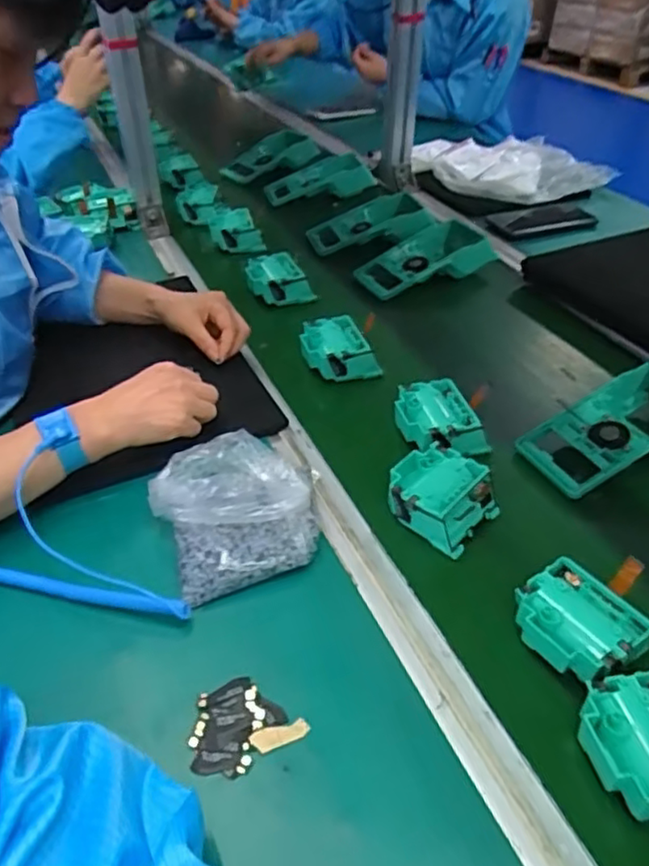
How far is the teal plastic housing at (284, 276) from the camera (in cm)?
87.5
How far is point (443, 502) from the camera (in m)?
0.54
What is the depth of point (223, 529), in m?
0.51
